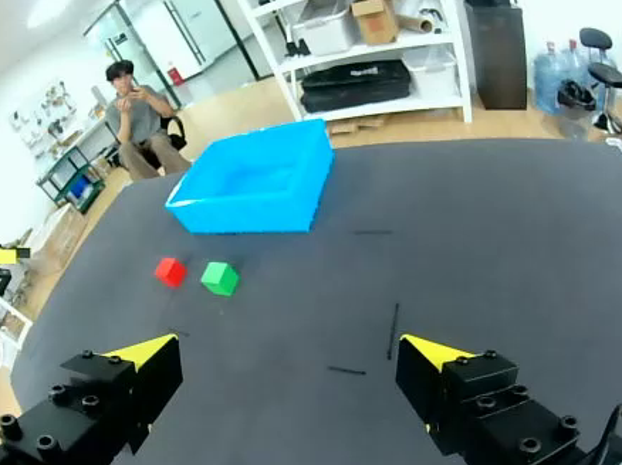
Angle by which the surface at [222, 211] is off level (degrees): 88°
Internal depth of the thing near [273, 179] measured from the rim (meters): 0.070 metres
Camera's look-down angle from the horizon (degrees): 44°
